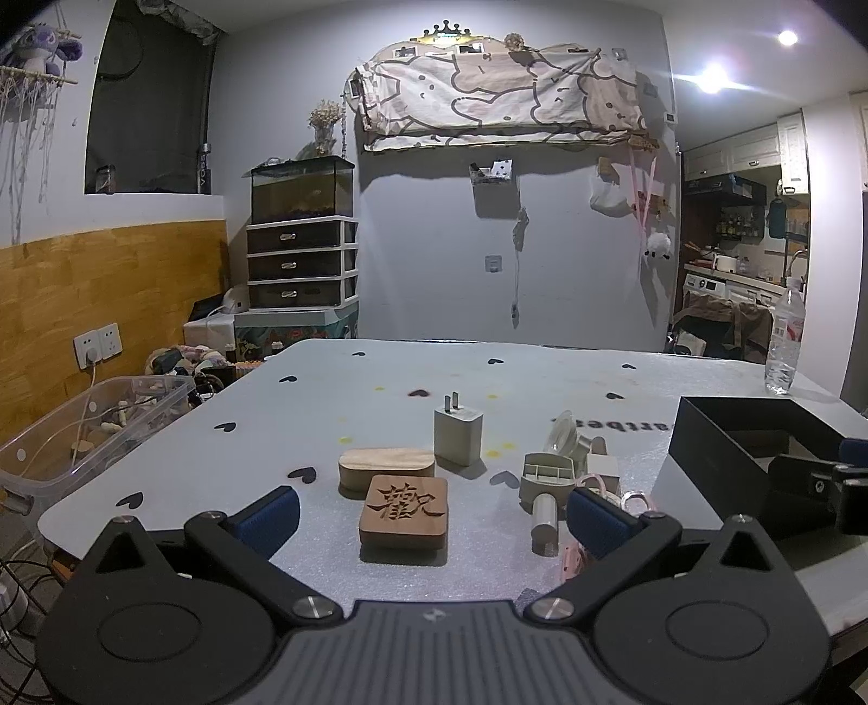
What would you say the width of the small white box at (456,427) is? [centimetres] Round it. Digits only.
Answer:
5
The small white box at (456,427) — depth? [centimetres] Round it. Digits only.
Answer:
38
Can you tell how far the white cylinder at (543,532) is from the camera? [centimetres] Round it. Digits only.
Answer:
28
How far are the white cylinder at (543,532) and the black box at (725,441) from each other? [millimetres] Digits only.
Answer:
187
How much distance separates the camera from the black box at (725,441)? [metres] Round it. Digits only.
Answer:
0.29
